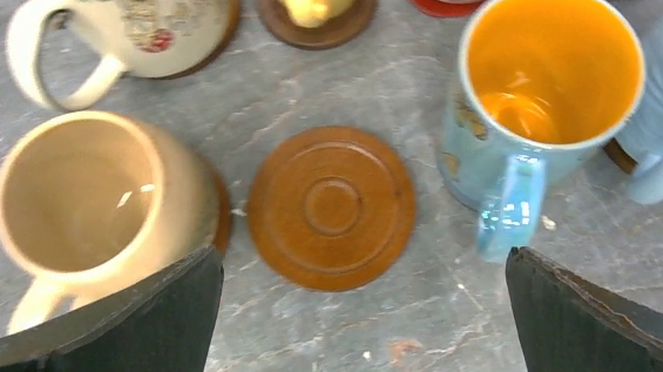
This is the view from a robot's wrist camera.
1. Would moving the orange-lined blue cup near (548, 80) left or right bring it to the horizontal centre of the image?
Left.
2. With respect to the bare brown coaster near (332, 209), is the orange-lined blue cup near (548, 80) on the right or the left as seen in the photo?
Right.
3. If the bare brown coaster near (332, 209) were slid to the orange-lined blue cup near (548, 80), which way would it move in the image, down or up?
Up.
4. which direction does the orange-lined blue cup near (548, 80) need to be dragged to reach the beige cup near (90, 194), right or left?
Left.
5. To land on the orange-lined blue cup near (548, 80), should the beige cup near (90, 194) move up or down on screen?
Up.
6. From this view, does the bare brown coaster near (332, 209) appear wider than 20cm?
Nope.
